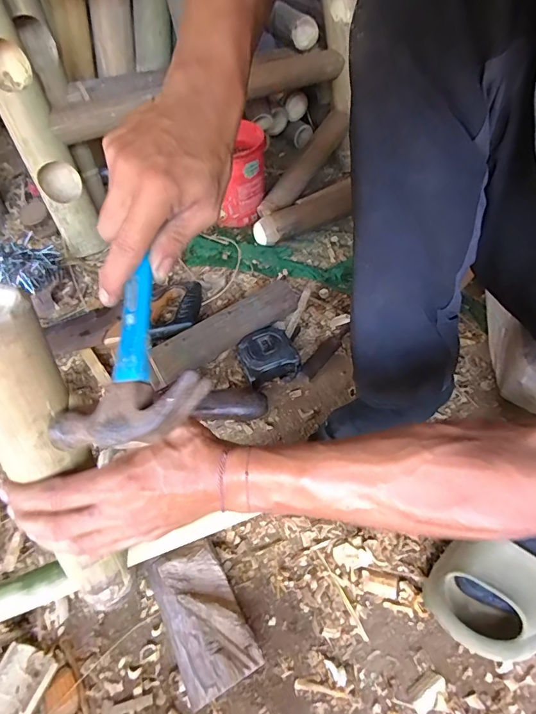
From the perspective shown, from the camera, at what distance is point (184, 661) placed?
1.229ft

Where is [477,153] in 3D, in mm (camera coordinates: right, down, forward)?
(150, -145, 293)

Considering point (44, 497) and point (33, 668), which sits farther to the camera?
point (33, 668)

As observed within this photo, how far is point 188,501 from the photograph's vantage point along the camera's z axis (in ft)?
0.965

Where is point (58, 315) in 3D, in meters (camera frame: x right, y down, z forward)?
(-0.364, -0.072, 0.712)

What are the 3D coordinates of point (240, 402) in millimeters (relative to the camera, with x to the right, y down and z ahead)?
(-38, 61, 556)

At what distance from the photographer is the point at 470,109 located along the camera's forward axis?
0.269m

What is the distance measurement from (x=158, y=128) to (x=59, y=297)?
0.572m

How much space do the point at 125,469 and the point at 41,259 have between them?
551 millimetres

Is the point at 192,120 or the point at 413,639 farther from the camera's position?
the point at 413,639

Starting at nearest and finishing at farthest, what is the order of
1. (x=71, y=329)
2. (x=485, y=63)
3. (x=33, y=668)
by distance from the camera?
(x=485, y=63) → (x=33, y=668) → (x=71, y=329)

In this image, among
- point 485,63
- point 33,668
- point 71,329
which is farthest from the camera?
point 71,329

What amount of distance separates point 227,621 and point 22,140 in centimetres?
74.4

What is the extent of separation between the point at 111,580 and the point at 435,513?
1.002 feet

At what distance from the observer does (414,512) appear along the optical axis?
265 millimetres

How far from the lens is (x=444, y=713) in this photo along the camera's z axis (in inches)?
15.04

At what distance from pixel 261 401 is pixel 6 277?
1.553 feet

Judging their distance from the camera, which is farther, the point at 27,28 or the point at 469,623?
the point at 27,28

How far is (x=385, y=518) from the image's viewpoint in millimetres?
275

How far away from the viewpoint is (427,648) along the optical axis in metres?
0.412

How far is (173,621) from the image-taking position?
39.1 cm

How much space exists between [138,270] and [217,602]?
13.06 inches

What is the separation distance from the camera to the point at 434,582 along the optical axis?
42.4cm
